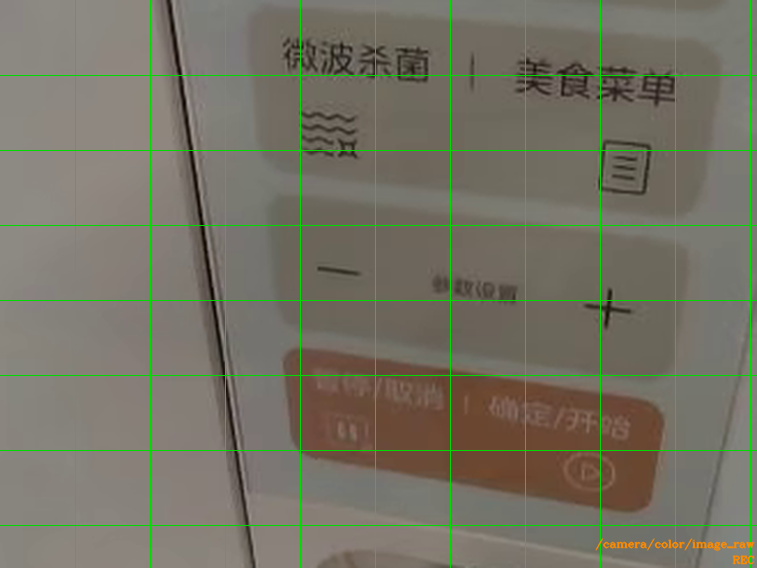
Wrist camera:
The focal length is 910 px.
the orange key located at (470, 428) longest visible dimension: 5.9 cm
